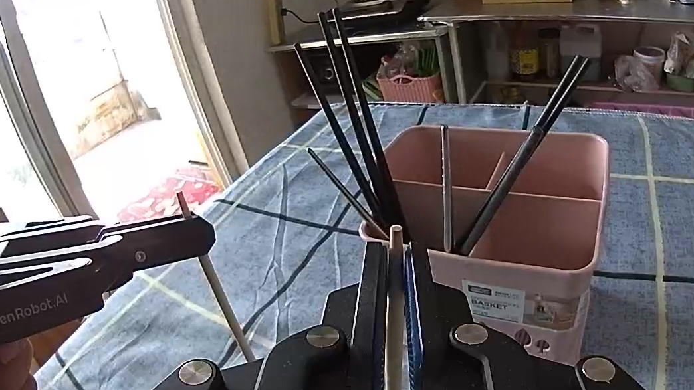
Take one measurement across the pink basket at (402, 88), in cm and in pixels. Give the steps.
Physical size ≈ 22.1 cm
Opposite edges: (380, 89), (442, 88)
Size in pixels = √((442 - 380)² + (89 - 88)²) = 62 px
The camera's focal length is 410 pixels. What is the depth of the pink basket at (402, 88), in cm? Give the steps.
Depth = focal length · physical size / size in pixels = 410 · 22.1 / 62 = 146.1 cm
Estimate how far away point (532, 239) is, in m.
0.24
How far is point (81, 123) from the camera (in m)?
2.98
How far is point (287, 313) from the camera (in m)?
0.33
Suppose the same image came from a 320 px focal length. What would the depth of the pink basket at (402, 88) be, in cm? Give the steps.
Depth = focal length · physical size / size in pixels = 320 · 22.1 / 62 = 114.1 cm
